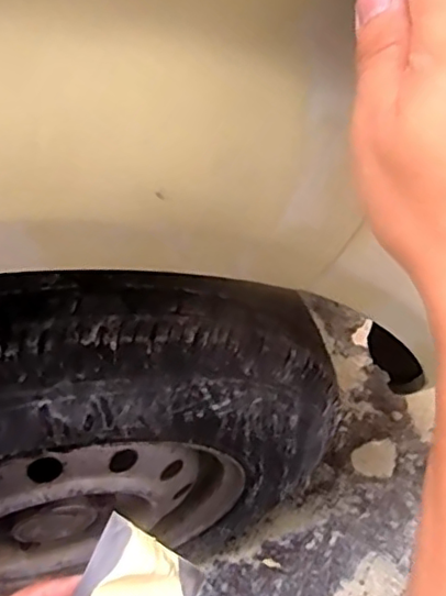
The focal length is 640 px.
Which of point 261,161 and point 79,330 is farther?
point 79,330

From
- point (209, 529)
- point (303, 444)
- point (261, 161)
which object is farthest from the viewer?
point (209, 529)

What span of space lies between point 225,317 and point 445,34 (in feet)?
0.96

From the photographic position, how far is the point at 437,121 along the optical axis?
19.9cm

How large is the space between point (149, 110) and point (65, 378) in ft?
0.66

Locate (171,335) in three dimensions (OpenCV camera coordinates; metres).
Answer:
(-0.034, 0.026, 0.436)

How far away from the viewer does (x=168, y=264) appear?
1.021 feet

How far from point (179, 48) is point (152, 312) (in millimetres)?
206

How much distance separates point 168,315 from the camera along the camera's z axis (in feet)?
1.44

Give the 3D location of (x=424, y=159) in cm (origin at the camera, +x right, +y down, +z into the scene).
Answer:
(6.3, -4.3, 20.2)

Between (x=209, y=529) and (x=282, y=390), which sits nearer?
(x=282, y=390)

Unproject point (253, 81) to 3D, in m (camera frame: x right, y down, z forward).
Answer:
(0.013, -0.090, 0.276)

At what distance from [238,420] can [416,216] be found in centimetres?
32.9

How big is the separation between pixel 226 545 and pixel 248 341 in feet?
1.78

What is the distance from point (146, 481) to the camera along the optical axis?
59.3 centimetres

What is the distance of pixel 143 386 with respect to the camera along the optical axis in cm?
43.8

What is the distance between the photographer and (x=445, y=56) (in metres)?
0.20

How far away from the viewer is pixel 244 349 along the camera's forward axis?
1.553 feet

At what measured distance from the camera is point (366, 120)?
0.22m

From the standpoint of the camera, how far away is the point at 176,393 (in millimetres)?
454

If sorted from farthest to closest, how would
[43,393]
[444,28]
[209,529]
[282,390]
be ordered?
1. [209,529]
2. [282,390]
3. [43,393]
4. [444,28]

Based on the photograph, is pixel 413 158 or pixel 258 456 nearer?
pixel 413 158

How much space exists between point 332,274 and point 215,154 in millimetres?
111
